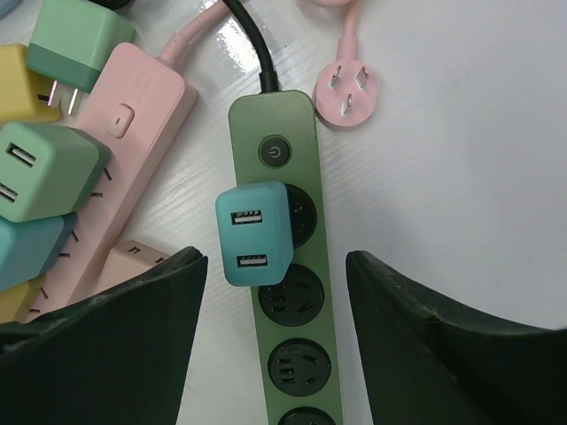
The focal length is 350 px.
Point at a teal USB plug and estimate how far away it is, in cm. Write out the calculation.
Location: (252, 212)
Edges: (249, 184), (261, 285)
Size in pixels = √((261 - 249)² + (285 - 184)²) = 102 px
True size ≈ 4.2 cm
Distance = focal length · true size / size in pixels = 350 · 4.2 / 102 = 14.4 cm
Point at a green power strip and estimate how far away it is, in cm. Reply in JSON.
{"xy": [272, 124], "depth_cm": 18.2}
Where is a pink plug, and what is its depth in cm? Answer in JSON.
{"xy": [345, 95], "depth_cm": 18.7}
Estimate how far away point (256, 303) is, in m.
0.199
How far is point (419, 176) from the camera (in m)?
0.210
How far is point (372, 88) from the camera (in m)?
0.186
